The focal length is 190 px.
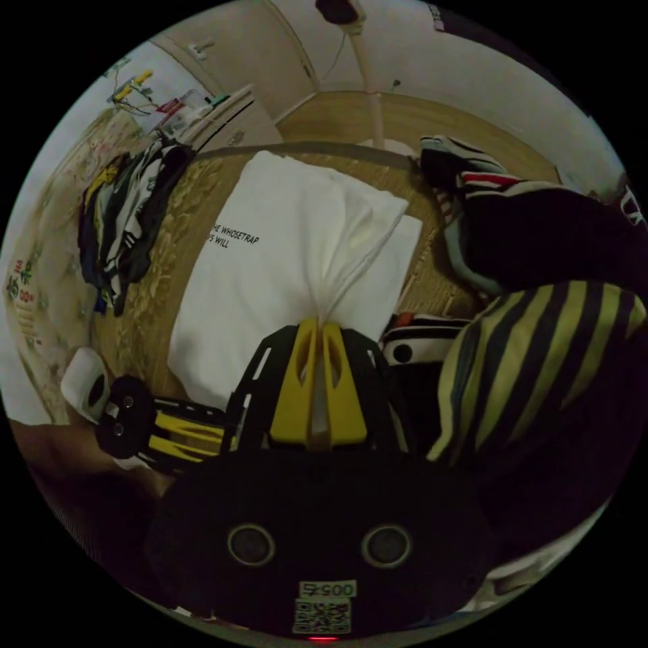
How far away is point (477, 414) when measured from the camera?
0.380 feet

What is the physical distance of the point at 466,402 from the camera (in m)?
0.131

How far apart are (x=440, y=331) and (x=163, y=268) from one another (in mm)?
729

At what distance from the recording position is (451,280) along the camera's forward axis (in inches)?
10.12

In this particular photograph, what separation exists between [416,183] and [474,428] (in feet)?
1.286

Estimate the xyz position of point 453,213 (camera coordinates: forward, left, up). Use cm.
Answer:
(23.0, -20.4, 18.5)

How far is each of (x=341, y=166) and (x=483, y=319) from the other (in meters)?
0.391

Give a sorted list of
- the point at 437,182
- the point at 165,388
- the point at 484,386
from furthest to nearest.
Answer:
the point at 165,388, the point at 437,182, the point at 484,386

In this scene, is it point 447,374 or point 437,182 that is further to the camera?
point 437,182

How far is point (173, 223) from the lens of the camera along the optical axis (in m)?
0.478

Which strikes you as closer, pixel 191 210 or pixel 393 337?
pixel 393 337

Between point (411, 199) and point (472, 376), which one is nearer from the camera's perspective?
point (472, 376)

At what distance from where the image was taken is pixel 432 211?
0.868ft

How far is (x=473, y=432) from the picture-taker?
0.113m

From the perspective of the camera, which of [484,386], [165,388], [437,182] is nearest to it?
[484,386]

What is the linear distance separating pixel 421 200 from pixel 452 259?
5.53 inches

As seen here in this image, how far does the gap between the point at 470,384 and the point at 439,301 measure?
6.52 inches

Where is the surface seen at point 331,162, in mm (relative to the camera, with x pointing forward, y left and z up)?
(321, -12, 364)

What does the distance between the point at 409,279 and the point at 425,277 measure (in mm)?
27

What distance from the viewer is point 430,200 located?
265 millimetres

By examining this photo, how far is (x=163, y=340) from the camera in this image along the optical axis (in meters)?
0.420

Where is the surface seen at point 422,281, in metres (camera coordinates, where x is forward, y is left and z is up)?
(0.271, -0.151, 0.075)

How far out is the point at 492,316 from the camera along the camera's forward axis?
14.1cm
